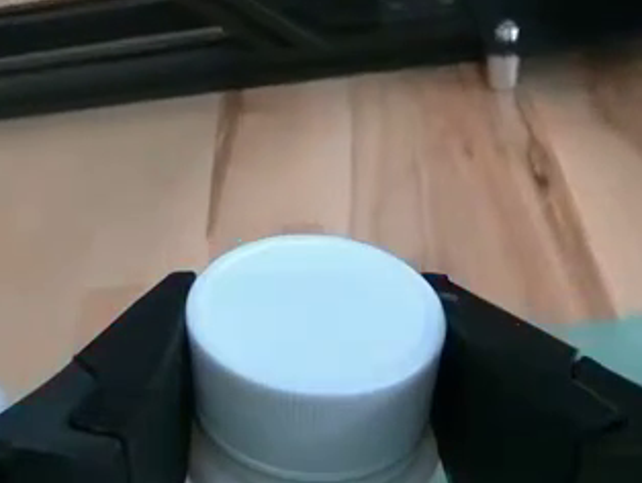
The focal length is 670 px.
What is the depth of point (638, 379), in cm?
18.5
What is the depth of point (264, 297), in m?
0.091
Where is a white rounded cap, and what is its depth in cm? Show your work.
Pixel: (315, 320)
Edge pixels: (193, 358), (438, 358)
Size in pixels = 438 - 193 = 245 px
Physical size ≈ 3.1 cm
Distance from the camera = focal length × physical size / size in pixels = 670 × 3.1 / 245 = 8.5 cm
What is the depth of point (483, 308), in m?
0.091
